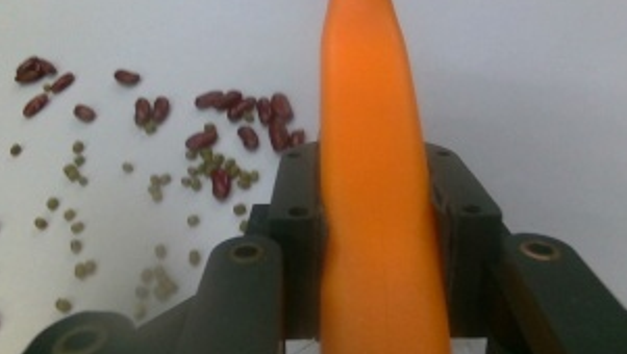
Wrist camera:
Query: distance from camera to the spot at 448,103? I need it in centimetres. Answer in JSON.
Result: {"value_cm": 20.0}
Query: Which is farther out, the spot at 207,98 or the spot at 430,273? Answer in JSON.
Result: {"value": "spot at 207,98"}
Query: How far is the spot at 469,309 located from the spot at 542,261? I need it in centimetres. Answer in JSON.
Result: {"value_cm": 1.7}
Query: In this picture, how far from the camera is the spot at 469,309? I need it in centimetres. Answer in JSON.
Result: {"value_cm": 7.8}
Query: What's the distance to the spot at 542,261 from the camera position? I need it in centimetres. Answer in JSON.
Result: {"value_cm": 6.6}
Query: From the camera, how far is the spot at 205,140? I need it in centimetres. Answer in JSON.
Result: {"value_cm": 21.0}
